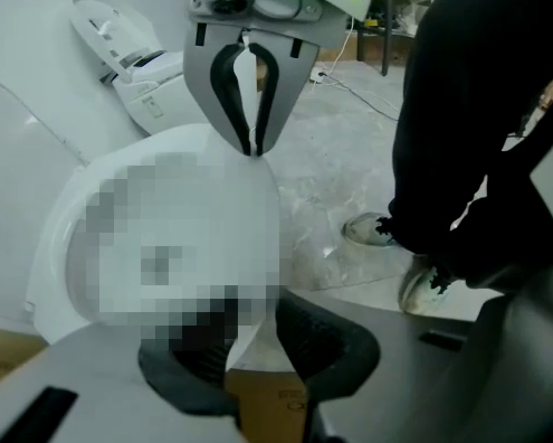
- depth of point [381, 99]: 790 mm.
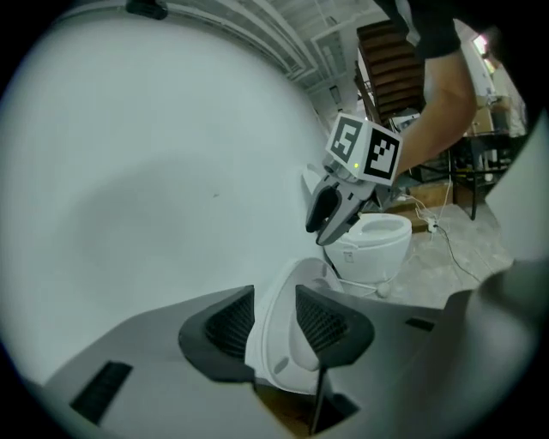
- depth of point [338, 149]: 158 mm.
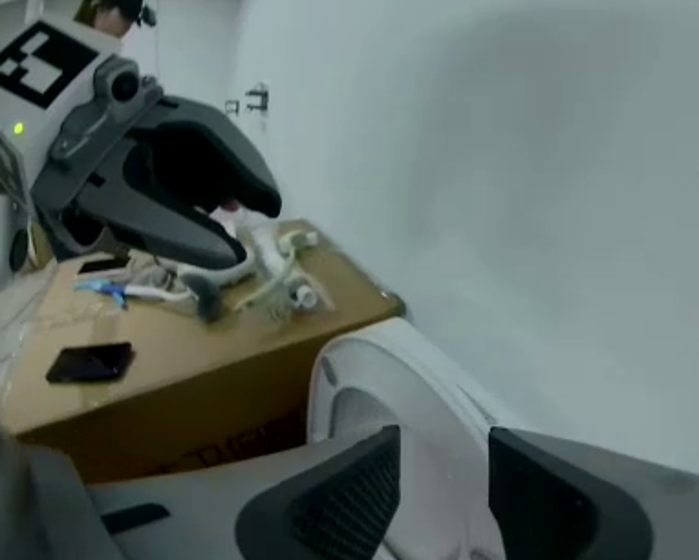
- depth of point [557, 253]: 276 mm.
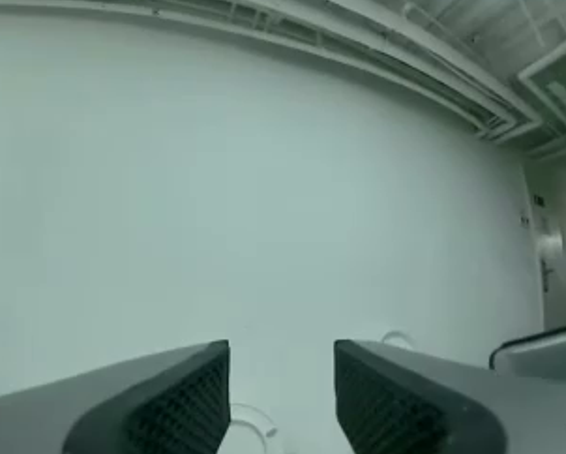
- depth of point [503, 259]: 1935 mm.
